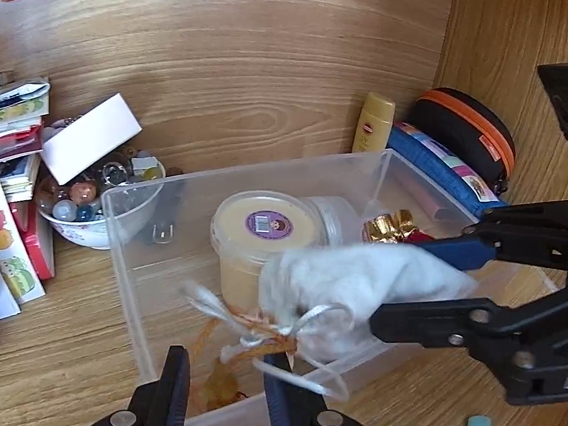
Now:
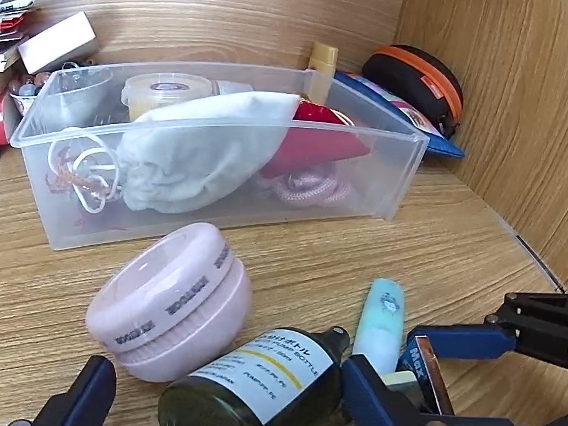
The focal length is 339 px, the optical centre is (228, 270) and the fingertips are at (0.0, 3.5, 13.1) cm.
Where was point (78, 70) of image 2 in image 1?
[130, 184]
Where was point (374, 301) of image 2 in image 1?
out of view
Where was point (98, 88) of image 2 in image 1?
[155, 197]
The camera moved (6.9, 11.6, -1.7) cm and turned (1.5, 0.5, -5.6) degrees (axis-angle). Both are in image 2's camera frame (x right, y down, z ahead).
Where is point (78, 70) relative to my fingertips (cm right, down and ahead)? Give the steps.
Match in image 1: (130, 184)
Lens distortion: too large to triangulate
Depth ≈ 23.2 cm
Right of the camera ≈ -12.8 cm
Down from the camera ≈ -17.0 cm
From the fingertips = (right, down, depth) - fingertips = (-12.8, -17.0, 23.2) - (0.0, 3.5, 13.1) = (-12.8, -20.5, 10.1) cm
Is that point where the fingertips would close? no
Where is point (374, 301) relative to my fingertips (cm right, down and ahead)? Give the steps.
Match in image 1: out of view, so can't triangulate
Depth ≈ 16.9 cm
Right of the camera ≈ 7.8 cm
Down from the camera ≈ 1.7 cm
From the fingertips = (right, down, depth) - fingertips = (7.8, 1.7, 16.9) - (0.0, 3.5, 13.1) = (7.8, -1.8, 3.8) cm
Is that point where the fingertips would close? no
